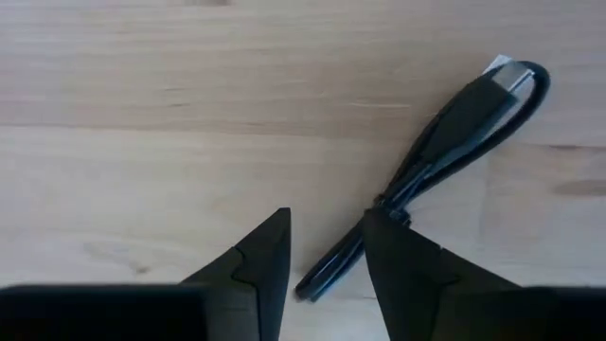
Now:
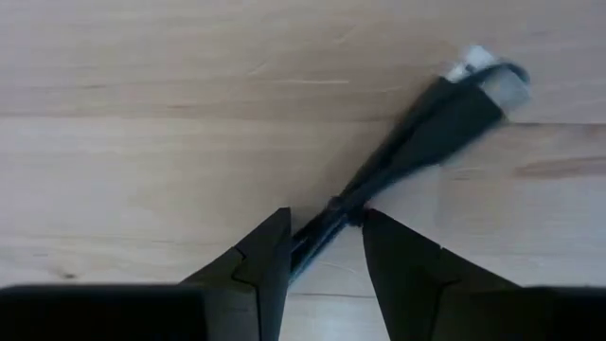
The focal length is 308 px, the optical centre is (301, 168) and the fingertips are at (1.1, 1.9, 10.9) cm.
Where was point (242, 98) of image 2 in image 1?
[309, 117]
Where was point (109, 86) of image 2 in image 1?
[193, 104]
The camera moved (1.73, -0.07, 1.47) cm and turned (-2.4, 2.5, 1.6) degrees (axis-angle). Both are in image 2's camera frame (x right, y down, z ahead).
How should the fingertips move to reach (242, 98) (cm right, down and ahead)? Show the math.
Match in image 1: (309, 117)
Lens distortion: small
With the camera's turn undone = (309, 117) rotated by (2.4, -2.5, -1.6) degrees = (294, 104)
Parallax in x = 294 - 242 = 52 px
Pixels from centre = 294 - 301 = -7 px
Depth = (focal length * move right - pixels from centre * move ahead) / parallax = (308 * 1.73 - (-7) * 1.47) / 52 = (532.84 - (-10.29)) / 52 = 543.13 / 52 = 10.4 cm
Right of the camera = (x - centre x) * depth / focal length = (242 - 301) * 10.4 / 308 = -2.0 cm
Down from the camera = (y - centre y) * depth / focal length = (98 - 168) * 10.4 / 308 = -2.4 cm
Offset = (right, down, depth) - fingertips = (-2.0, -2.4, 10.4) - (1.1, 1.9, 10.9) = (-3.1, -4.3, -0.5) cm
Between the fingers? no
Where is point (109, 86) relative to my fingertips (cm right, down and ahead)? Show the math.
Match in image 1: (193, 104)
Lens distortion: small
With the camera's turn undone = (193, 104) rotated by (2.4, -2.5, -1.6) degrees = (175, 93)
Parallax in x = 175 - 109 = 66 px
Pixels from centre = 175 - 301 = -126 px
Depth = (focal length * move right - pixels from centre * move ahead) / parallax = (308 * 1.73 - (-126) * 1.47) / 66 = (532.84 - (-185.22)) / 66 = 718.06 / 66 = 10.9 cm
Right of the camera = (x - centre x) * depth / focal length = (109 - 301) * 10.9 / 308 = -6.8 cm
Down from the camera = (y - centre y) * depth / focal length = (86 - 168) * 10.9 / 308 = -2.9 cm
Offset = (right, down, depth) - fingertips = (-6.8, -2.9, 10.9) - (1.1, 1.9, 10.9) = (-7.9, -4.8, 0.0) cm
Between the fingers? no
